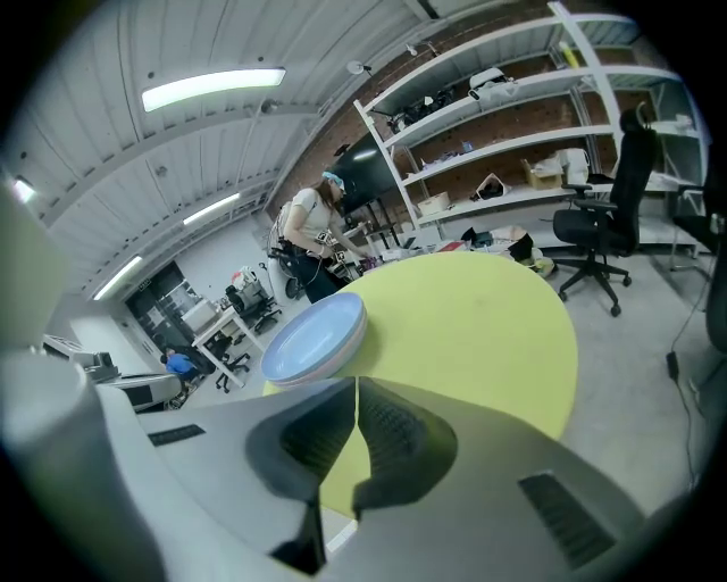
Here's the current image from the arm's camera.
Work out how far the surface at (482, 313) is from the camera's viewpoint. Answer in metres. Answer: The depth is 0.23 metres.
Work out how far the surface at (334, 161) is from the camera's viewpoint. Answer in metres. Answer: The depth is 2.41 metres.
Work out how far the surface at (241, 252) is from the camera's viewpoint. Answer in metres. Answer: The depth is 4.35 metres.
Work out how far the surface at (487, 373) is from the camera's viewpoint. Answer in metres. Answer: The depth is 0.16 metres.
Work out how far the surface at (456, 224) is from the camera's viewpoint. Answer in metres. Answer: The depth is 1.94 metres.
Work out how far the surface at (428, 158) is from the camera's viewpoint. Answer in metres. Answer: The depth is 1.66 metres.
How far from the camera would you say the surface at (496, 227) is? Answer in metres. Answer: It's 1.63 metres away.
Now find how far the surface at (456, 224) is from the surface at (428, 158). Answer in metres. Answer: Close to 0.88 metres.
